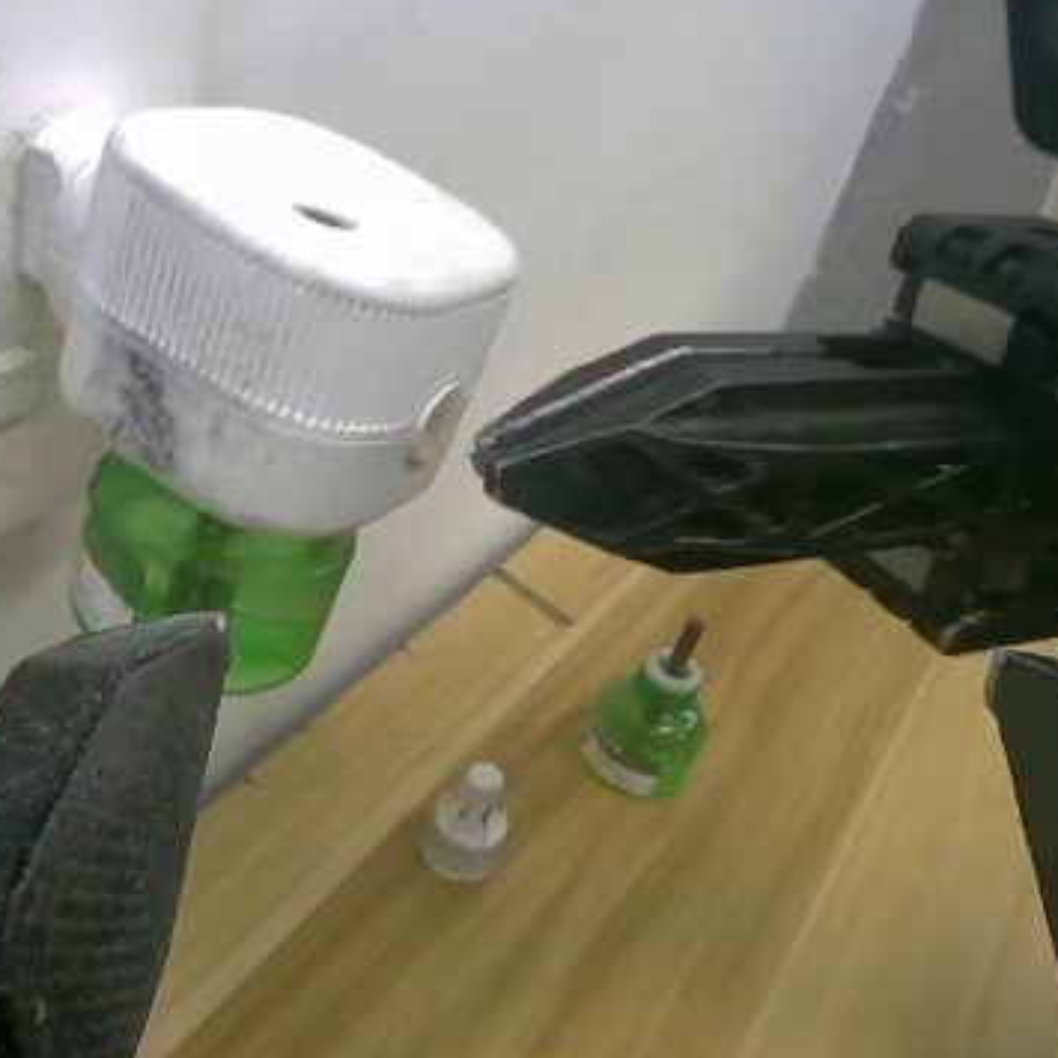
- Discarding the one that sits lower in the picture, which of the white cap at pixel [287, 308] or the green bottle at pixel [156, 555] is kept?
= the white cap
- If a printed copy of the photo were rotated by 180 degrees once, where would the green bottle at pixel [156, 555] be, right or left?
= right
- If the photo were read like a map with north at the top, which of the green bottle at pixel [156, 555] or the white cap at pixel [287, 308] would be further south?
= the green bottle
